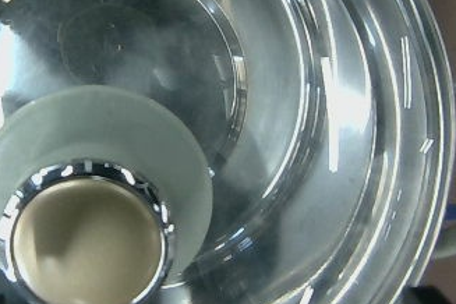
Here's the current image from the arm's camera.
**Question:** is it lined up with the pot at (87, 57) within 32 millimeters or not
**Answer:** no

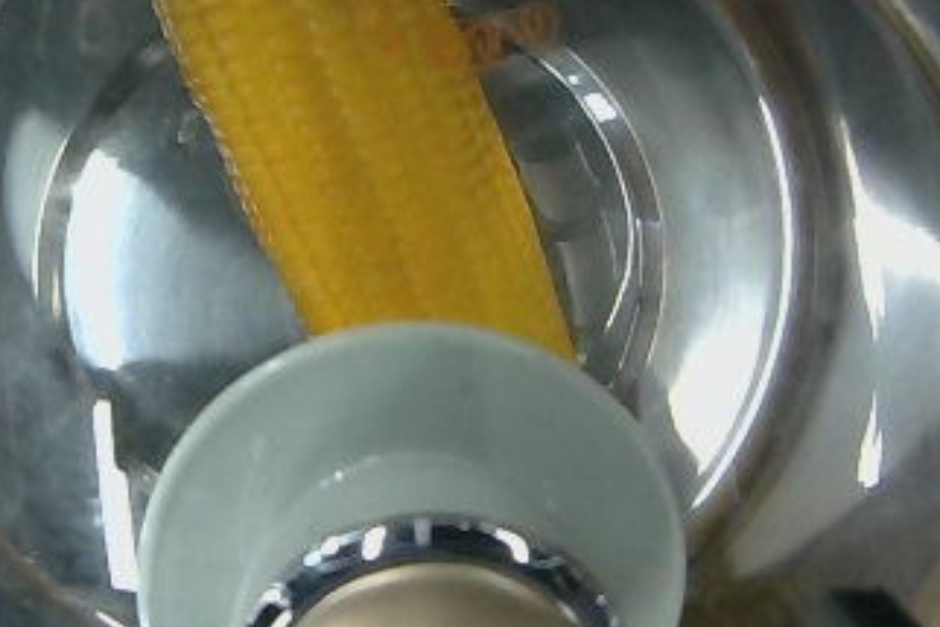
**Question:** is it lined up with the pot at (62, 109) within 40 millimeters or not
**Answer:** no

